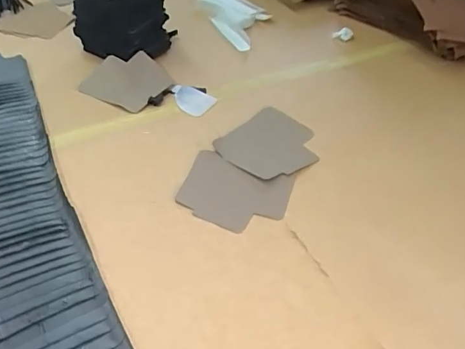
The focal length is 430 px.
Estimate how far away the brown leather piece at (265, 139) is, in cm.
77.4
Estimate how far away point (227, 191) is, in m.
0.691
